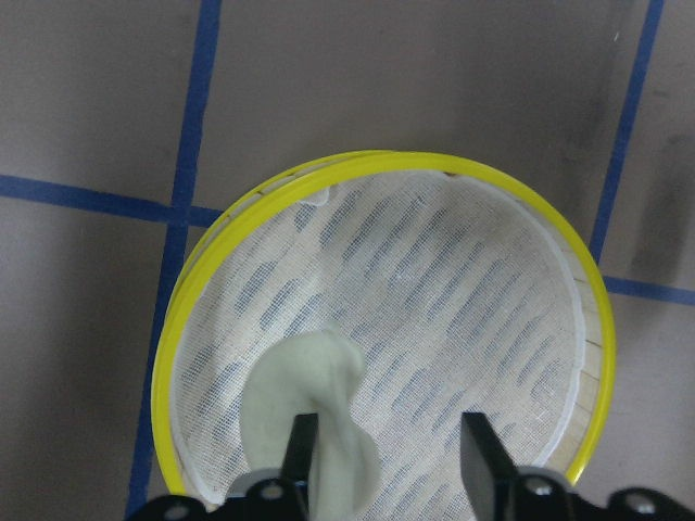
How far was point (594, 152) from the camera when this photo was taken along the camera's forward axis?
0.983 feet

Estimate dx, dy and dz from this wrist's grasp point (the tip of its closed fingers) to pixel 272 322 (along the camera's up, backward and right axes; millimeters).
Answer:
(28, -84, -51)

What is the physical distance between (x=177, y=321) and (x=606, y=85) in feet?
0.885

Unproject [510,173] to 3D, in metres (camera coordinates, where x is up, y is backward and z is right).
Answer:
(0.050, -0.289, 0.091)

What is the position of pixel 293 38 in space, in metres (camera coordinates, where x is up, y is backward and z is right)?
(0.110, -0.251, -0.029)

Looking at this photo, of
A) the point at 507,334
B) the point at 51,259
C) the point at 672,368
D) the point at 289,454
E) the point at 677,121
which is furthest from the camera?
the point at 672,368

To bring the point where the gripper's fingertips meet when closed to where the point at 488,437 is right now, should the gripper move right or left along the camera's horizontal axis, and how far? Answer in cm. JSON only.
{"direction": "right", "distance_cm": 2.5}

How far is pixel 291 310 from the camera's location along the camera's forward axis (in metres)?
0.247

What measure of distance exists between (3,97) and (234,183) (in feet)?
0.355

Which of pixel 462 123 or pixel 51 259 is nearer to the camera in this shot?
pixel 51 259

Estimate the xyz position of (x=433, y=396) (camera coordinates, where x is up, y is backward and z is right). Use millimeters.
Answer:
(-75, -275, 45)

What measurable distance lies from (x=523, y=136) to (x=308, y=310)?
0.519ft

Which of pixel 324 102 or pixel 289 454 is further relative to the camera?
pixel 324 102

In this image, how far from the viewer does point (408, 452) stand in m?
0.276

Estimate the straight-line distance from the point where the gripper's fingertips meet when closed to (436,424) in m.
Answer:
0.127

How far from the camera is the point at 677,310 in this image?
1.096 ft

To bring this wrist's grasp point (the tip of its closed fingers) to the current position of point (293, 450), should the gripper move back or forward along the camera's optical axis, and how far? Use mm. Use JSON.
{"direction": "back", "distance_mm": 28}

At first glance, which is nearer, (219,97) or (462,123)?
(219,97)

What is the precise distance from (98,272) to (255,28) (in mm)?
143

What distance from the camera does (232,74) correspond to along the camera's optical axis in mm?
247

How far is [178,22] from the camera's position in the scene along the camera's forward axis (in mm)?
238

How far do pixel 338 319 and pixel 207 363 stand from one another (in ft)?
0.217

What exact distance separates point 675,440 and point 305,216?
315 mm

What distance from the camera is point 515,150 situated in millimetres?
288

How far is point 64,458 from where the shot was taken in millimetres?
260

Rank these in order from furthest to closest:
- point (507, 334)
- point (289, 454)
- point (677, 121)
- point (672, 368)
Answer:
1. point (672, 368)
2. point (677, 121)
3. point (507, 334)
4. point (289, 454)

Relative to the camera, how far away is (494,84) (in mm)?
278
